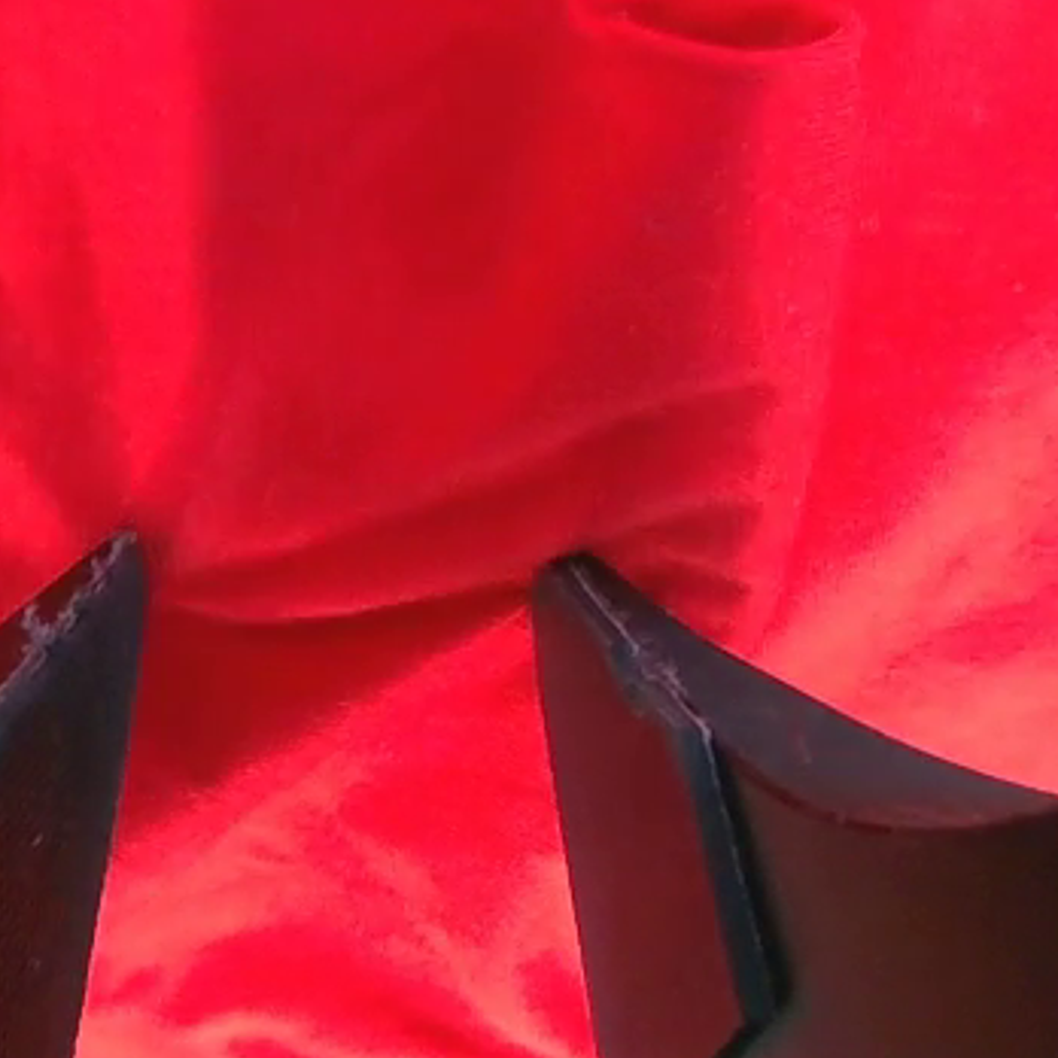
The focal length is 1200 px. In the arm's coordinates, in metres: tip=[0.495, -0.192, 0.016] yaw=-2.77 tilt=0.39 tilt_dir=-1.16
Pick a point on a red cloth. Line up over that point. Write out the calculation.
Red cloth: pixel (390, 144)
Where the gripper would land: (350, 563)
Gap right in the picture ≈ 0.004 m
Gap up in the picture ≈ 0.053 m
Picture right, in the arm's axes = (cos(yaw), sin(yaw)) = (cos(-2.77), sin(-2.77)) = (-0.932, -0.363)
Picture up, in the arm's axes = (-sin(yaw), cos(yaw)) = (0.363, -0.932)
Move = gap right × picture right + gap up × picture up = 0.004 × (-0.932, -0.363) + 0.053 × (0.363, -0.932) = (0.016, -0.051) m
New position = tip + move = (0.495, -0.192) + (0.016, -0.051) = (0.511, -0.243) m
Length of the move = √(0.016² + (-0.051)²) = 0.053 m
Already lined up (within 0.02 m)? 0.053 ≥ 0.02, so no
